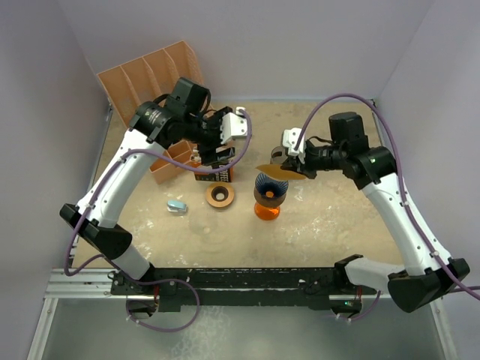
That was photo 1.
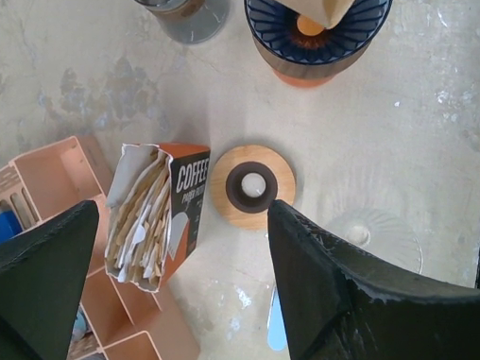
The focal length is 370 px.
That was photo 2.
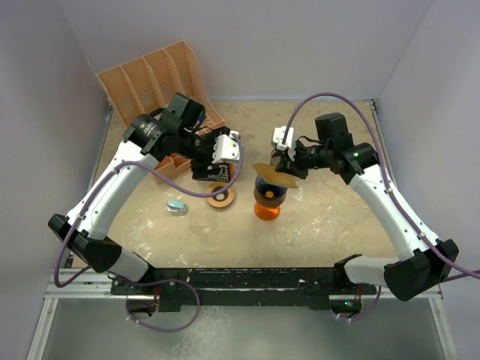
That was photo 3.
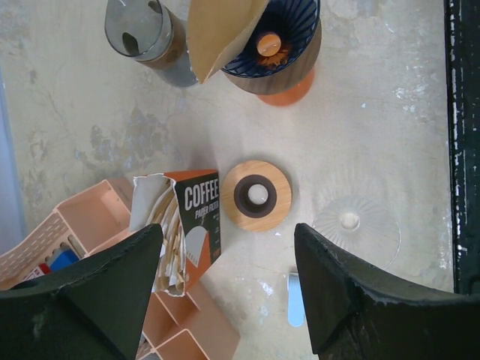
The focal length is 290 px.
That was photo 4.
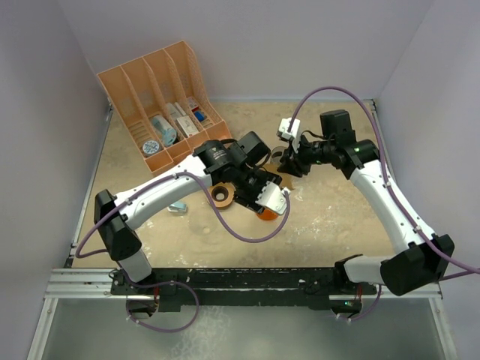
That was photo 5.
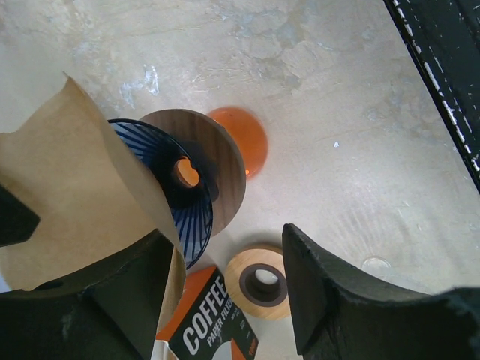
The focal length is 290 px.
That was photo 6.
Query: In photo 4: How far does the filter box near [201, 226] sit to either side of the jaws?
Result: Looks like 4.6 centimeters left.
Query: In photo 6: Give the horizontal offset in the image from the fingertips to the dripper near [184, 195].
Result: Approximately 3.8 centimeters left.
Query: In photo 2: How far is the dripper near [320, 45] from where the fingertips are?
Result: 18.9 centimeters from the fingertips.
